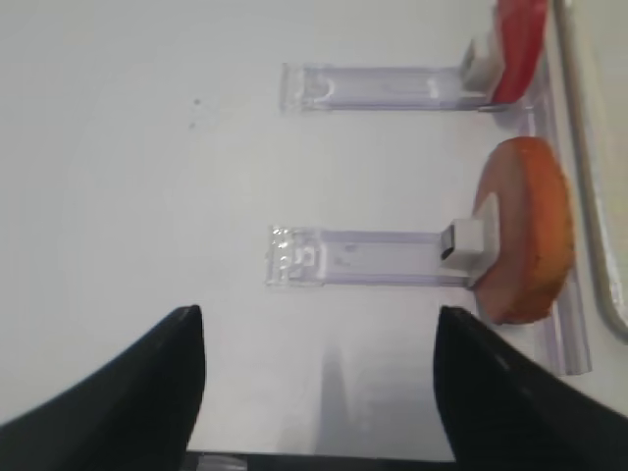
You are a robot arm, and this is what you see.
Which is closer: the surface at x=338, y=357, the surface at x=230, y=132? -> The surface at x=338, y=357.
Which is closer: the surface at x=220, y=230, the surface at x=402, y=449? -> The surface at x=402, y=449.
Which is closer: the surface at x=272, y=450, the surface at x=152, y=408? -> The surface at x=152, y=408.
